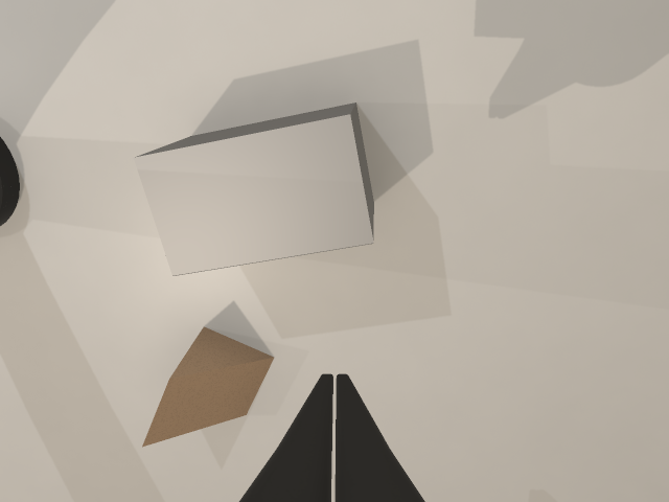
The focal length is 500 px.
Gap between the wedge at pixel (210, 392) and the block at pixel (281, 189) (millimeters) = 78mm
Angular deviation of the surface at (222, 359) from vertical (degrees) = 0 degrees
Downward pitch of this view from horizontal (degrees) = 69 degrees
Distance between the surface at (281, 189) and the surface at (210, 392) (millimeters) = 173mm
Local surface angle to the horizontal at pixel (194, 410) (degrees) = 49 degrees
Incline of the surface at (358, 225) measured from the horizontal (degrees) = 0 degrees
